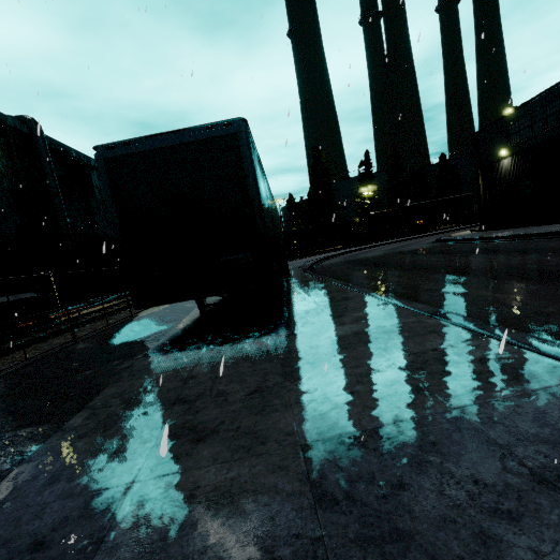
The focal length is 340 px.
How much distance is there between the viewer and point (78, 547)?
1922mm

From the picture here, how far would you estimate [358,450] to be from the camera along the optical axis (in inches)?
91.2

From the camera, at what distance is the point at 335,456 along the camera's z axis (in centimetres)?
230

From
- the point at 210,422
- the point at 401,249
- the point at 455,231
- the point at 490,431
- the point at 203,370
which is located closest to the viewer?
the point at 490,431

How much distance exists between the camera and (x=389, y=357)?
3956mm

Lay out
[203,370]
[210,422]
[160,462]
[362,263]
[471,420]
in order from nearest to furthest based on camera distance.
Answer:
[471,420] → [160,462] → [210,422] → [203,370] → [362,263]

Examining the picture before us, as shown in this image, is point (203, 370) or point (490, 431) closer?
point (490, 431)

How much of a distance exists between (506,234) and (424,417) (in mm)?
22117

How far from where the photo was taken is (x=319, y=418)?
2854 millimetres

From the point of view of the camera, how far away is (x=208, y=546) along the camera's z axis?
68.6 inches

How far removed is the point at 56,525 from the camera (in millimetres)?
2156

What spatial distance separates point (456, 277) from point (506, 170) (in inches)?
796

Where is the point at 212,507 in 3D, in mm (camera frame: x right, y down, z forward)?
(-408, 1404, 2029)

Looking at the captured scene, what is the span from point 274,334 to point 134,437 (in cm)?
334

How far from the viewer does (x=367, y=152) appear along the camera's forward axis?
2452 inches

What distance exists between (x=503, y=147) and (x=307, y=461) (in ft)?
98.3

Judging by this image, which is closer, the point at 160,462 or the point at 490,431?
the point at 490,431

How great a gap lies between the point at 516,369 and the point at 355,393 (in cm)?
149

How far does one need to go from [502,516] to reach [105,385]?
683 cm

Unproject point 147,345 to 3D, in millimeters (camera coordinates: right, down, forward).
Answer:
(-3726, 1910, 9726)

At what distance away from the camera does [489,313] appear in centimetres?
586

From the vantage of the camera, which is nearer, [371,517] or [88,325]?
[371,517]

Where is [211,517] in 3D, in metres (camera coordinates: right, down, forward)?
(-0.40, 1.41, 1.95)
